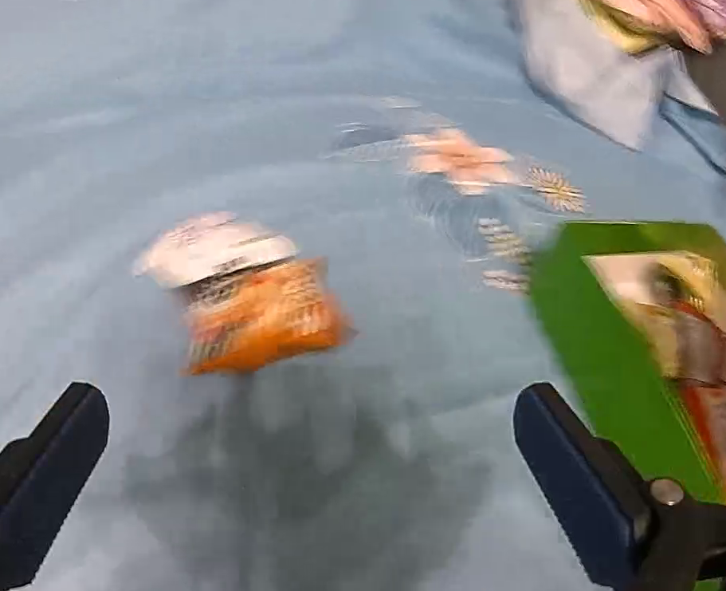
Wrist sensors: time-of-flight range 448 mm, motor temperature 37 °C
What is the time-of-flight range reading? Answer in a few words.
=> 448 mm
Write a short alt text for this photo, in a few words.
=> Blurry gripper view of packets on blue fabric
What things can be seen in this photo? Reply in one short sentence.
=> There are small snack-like packets, a green box with items inside, some bunched fabric, and a blue cloth with a flower design.
How much distance separates the camera from pixel (594, 188) (inches)?
=> About 19.3 in from the camera.
what is distance of the box seen at (595, 349) to the camera
Give it in inches.
=> Estimated at 10.9 in.
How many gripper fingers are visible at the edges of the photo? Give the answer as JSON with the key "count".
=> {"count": 2}
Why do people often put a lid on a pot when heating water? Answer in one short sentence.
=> A lid traps heat, so the water boils faster.
